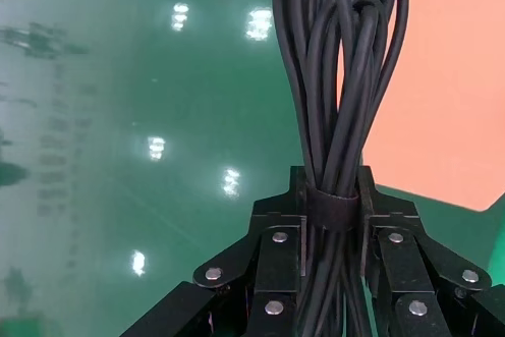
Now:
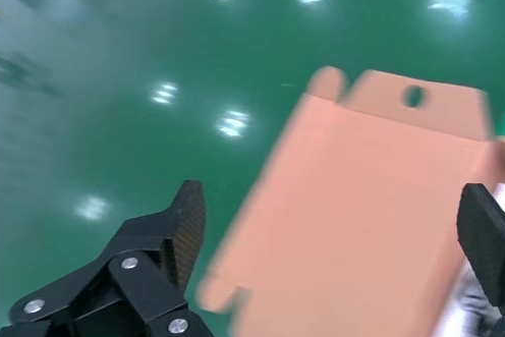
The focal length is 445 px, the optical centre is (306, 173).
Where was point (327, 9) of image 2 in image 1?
out of view
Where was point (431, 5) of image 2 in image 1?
out of view
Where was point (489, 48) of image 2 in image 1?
out of view
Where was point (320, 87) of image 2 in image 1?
out of view
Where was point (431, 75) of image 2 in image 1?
out of view
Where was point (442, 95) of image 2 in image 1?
out of view
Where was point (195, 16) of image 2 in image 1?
out of view
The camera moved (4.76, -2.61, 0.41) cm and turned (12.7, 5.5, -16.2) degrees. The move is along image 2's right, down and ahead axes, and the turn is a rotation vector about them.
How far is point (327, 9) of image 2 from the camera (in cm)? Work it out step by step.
In image 1: out of view, so can't triangulate
Depth ≈ 61.8 cm
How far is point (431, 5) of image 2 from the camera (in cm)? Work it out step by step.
In image 1: out of view, so can't triangulate
Depth ≈ 52.3 cm
